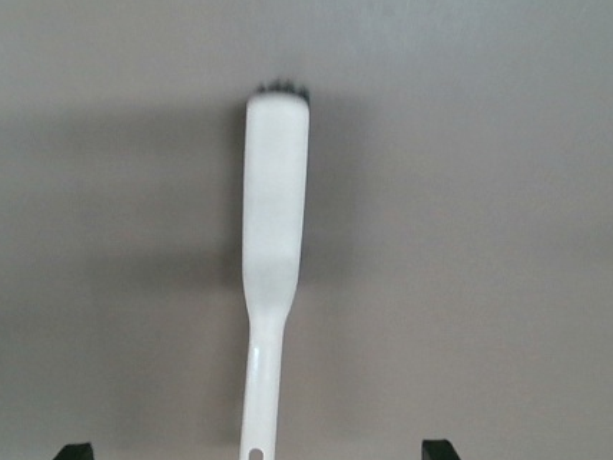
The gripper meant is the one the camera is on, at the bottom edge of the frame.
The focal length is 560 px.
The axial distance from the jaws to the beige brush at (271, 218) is 21 centimetres.
